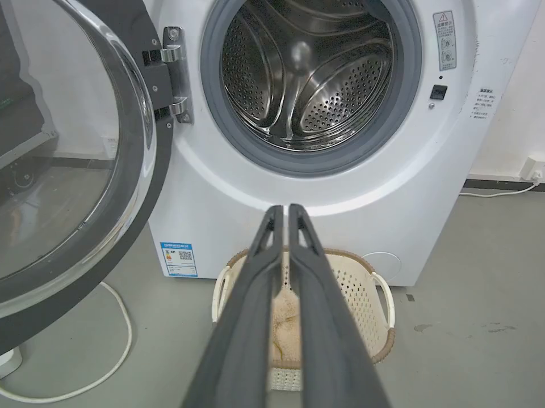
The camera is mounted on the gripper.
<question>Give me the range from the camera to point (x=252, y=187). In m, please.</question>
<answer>Approximately 0.538 m</answer>
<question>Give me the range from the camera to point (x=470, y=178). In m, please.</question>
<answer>Approximately 1.060 m</answer>
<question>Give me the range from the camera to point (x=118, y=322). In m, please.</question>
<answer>Approximately 0.617 m</answer>
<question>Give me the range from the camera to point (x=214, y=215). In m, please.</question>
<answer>Approximately 0.559 m</answer>
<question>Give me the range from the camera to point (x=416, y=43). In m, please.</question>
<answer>Approximately 0.375 m</answer>
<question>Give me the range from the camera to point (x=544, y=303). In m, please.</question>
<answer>Approximately 0.644 m</answer>
